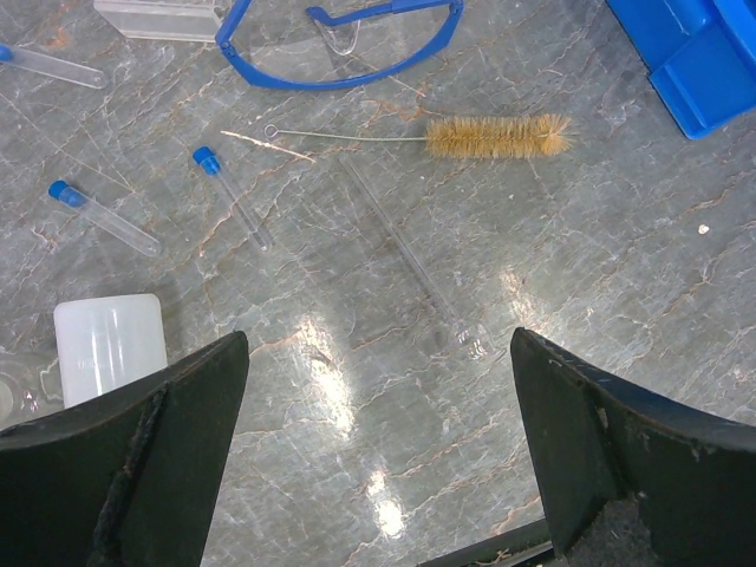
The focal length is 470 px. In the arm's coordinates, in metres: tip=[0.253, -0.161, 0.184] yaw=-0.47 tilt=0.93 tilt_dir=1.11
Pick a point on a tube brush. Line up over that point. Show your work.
Tube brush: at (473, 136)
Going straight down, the gripper lands at: (386, 325)
Offset right in the image ≈ 0.058 m
Offset up in the image ≈ 0.124 m
Image right, in the arm's axes = (cos(yaw), sin(yaw)) = (cos(-0.47), sin(-0.47)) = (0.892, -0.453)
Image up, in the arm's axes = (-sin(yaw), cos(yaw)) = (0.453, 0.892)
Move = offset right · image right + offset up · image up = 0.058 · (0.892, -0.453) + 0.124 · (0.453, 0.892) = (0.108, 0.084) m
Target = tip + move = (0.253, -0.161) + (0.108, 0.084) = (0.361, -0.077) m
Length of the move = √(0.108² + 0.084²) = 0.137 m
Lined up already (within 0.02 m)? 0.137 ≥ 0.02, so no
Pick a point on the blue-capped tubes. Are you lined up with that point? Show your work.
Blue-capped tubes: at (230, 193)
Going straight down, the gripper lands at: (386, 325)
Offset right in the image ≈ -0.108 m
Offset up in the image ≈ 0.093 m
Image right, in the arm's axes = (cos(yaw), sin(yaw)) = (cos(-0.47), sin(-0.47)) = (0.892, -0.453)
Image up, in the arm's axes = (-sin(yaw), cos(yaw)) = (0.453, 0.892)
Move = offset right · image right + offset up · image up = -0.108 · (0.892, -0.453) + 0.093 · (0.453, 0.892) = (-0.054, 0.132) m
Target = tip + move = (0.253, -0.161) + (-0.054, 0.132) = (0.199, -0.029) m
Length of the move = √((-0.054)² + 0.132²) = 0.143 m
Lined up (within 0.02 m)? 0.143 ≥ 0.02, so no
